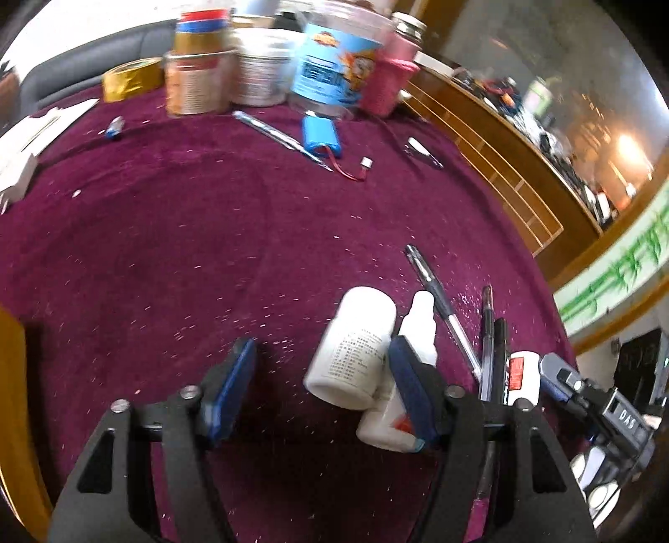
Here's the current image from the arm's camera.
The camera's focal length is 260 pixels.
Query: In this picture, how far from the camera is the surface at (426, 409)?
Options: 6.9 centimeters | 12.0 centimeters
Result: 6.9 centimeters
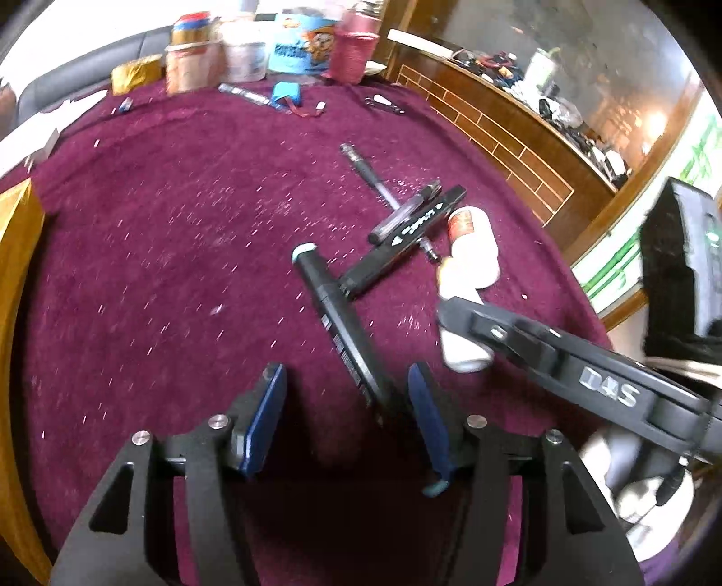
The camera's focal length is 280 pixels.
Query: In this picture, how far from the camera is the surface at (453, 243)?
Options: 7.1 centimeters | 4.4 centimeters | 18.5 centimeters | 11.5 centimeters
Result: 18.5 centimeters
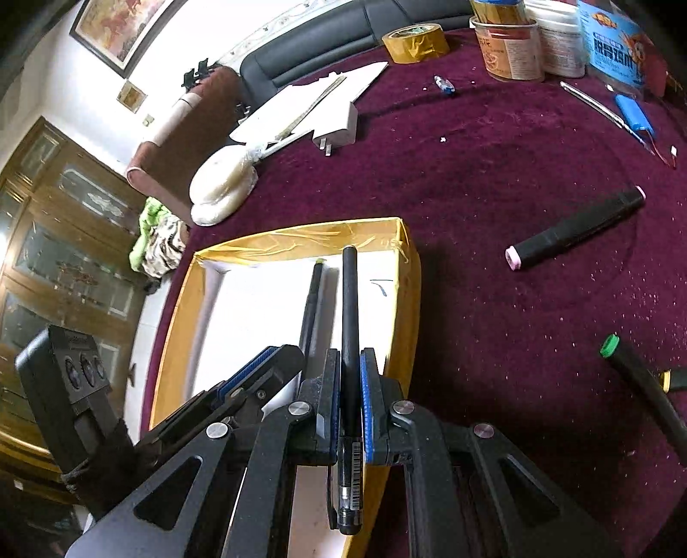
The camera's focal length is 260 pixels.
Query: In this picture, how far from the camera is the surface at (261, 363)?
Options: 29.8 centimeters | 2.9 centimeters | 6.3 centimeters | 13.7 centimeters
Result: 13.7 centimeters
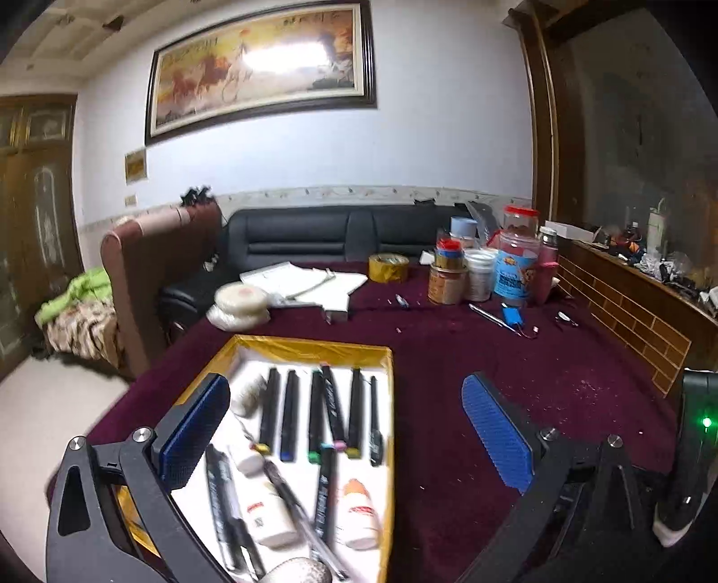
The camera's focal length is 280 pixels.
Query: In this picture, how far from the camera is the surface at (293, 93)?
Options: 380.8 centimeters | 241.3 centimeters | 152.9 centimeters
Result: 152.9 centimeters
